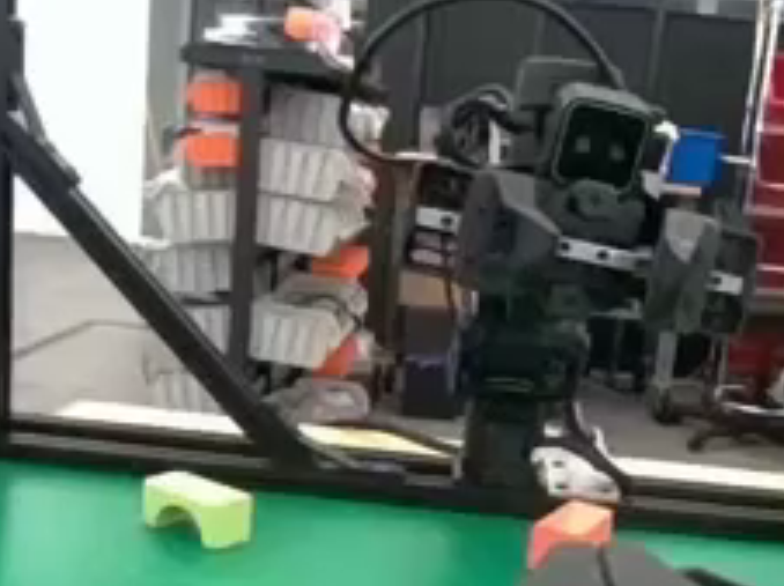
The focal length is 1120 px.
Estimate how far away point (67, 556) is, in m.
0.615
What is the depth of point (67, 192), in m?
0.721
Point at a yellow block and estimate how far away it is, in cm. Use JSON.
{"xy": [189, 497], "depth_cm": 65.3}
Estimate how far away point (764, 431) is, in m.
4.304
